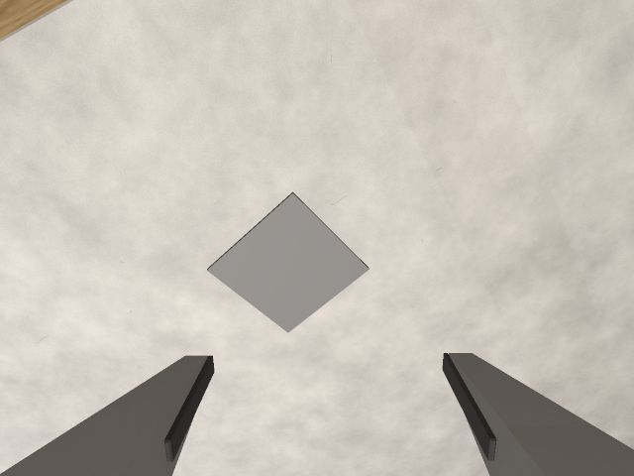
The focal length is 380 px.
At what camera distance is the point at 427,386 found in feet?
1.44

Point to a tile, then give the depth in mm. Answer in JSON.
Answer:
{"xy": [288, 264], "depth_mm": 340}

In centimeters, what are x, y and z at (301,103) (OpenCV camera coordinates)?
(-1.1, -9.9, 28.2)

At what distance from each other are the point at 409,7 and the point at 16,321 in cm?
41.1

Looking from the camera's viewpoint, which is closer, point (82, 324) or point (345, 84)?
point (345, 84)

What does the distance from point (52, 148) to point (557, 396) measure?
588mm

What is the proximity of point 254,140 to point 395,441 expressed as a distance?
407 millimetres

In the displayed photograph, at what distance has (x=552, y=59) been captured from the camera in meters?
0.29

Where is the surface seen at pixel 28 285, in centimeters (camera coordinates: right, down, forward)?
(-24.5, 4.0, 32.5)

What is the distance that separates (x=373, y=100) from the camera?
287 millimetres

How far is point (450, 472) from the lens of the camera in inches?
20.61

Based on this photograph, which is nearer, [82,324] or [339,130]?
[339,130]

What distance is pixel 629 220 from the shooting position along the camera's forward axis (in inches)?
14.31

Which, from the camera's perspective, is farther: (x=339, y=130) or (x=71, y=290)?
(x=71, y=290)

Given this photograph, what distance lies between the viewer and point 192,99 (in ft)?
0.90

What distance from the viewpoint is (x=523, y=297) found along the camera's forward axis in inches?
15.46

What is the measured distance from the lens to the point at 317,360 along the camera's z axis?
401mm

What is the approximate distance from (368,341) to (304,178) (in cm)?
18.9
